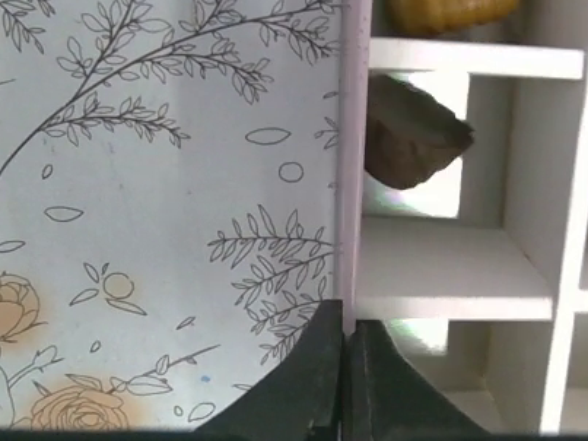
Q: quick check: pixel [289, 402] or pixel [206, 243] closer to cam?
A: pixel [289, 402]
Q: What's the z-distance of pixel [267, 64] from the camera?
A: 16.1 centimetres
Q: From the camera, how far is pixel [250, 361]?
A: 18.1 centimetres
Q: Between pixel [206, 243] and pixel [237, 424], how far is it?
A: 9.6 centimetres
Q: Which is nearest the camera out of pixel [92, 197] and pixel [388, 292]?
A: pixel [388, 292]
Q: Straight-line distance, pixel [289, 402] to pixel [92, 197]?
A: 10.1 centimetres
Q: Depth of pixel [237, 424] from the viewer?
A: 7.8 centimetres
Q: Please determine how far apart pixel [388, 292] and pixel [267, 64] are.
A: 6.8 centimetres
